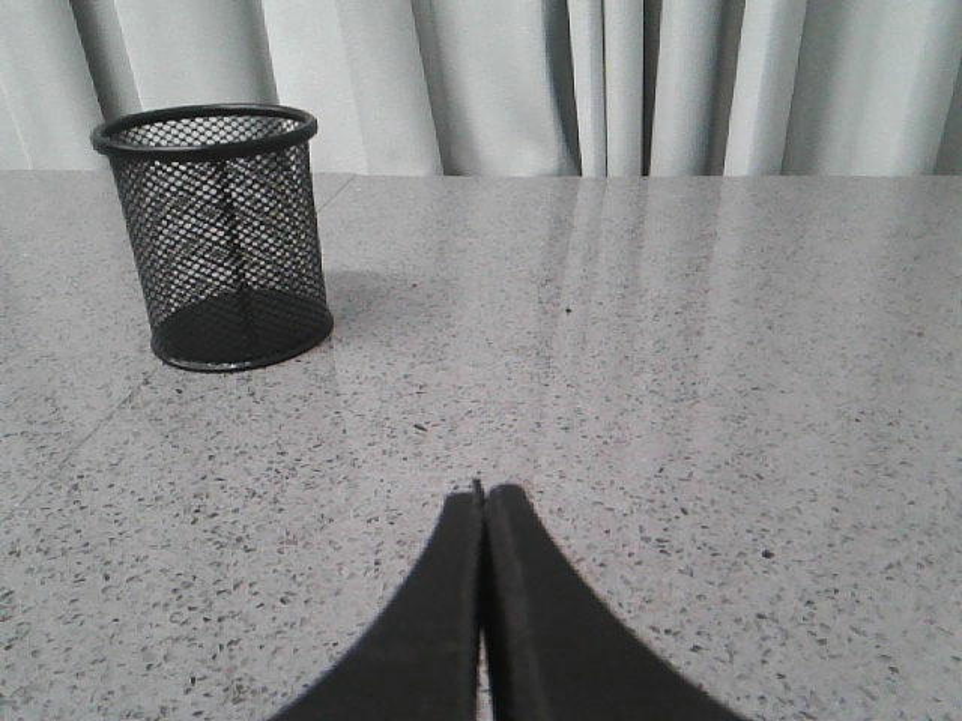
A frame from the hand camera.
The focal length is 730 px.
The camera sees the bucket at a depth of 299 millimeters.
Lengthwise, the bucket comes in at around 128 millimeters.
